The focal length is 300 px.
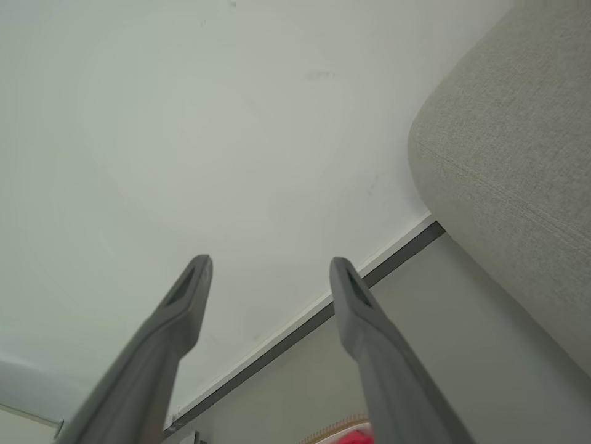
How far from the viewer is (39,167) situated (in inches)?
20.23

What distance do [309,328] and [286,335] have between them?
6.5 cm

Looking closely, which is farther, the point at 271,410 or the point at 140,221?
the point at 271,410

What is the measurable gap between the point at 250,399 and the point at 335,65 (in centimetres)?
84.6

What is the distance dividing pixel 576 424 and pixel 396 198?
17.41 inches

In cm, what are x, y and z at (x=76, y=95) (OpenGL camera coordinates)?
(-36.1, 20.9, -47.2)

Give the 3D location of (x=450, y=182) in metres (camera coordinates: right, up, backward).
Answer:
(0.165, 0.042, -0.333)

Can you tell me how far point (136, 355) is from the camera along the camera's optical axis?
6.6 centimetres

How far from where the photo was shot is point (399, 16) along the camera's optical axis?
48.5 cm

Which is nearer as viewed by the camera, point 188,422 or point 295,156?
point 295,156

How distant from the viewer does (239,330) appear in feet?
2.548

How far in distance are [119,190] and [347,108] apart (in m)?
0.448

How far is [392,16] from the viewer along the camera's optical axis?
48.4cm

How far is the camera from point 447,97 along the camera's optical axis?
0.367 metres

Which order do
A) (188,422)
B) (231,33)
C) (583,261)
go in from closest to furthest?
(583,261) → (231,33) → (188,422)

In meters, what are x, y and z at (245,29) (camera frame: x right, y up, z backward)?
(-0.077, 0.291, -0.466)

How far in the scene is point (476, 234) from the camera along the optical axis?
31.3 cm

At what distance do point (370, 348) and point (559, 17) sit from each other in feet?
1.191

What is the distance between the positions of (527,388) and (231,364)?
70.0 centimetres

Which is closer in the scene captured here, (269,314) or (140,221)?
(140,221)

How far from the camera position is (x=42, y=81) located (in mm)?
454

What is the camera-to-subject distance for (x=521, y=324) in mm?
475

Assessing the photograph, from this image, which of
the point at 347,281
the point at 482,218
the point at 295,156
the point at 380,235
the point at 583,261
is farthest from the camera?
the point at 380,235
